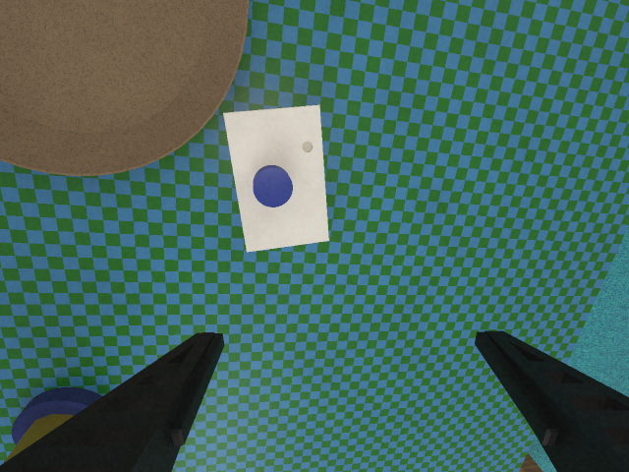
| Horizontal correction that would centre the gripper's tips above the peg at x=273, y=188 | 0.5 inches |
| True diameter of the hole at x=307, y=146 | 0.4 inches |
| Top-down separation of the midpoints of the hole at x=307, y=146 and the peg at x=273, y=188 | 1.7 inches |
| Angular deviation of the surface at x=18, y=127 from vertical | 58 deg |
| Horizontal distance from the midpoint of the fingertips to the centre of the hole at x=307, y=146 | 1.6 inches |
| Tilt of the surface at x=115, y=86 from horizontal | 0 deg |
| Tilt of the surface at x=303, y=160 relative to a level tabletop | 0 deg |
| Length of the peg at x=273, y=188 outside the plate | 0.7 inches |
